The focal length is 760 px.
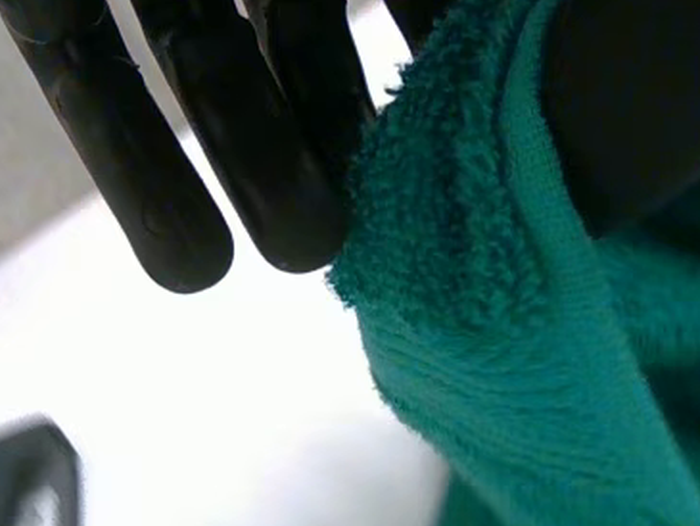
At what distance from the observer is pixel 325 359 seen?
0.353 metres

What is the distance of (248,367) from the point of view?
1.231 feet

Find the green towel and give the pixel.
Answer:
(618, 446)

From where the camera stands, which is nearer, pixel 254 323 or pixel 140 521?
pixel 140 521

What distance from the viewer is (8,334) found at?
530 millimetres

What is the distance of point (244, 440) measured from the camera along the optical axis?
335 millimetres

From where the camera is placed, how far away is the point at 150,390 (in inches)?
15.55

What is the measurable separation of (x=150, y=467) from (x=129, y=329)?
131 millimetres

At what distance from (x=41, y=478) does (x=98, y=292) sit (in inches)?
7.24

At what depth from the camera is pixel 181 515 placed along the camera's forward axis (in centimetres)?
31.5

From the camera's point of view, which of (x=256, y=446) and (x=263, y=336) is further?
(x=263, y=336)

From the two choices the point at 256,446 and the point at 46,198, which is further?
the point at 46,198

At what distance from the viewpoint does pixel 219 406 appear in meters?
0.360

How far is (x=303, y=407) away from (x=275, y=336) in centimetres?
6.0

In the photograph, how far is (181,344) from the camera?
41.8 centimetres

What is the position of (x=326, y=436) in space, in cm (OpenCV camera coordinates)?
(-0.9, 7.3, 31.5)

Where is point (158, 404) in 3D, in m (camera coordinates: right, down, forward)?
(-0.096, 0.071, 0.383)

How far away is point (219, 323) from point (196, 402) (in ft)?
0.197
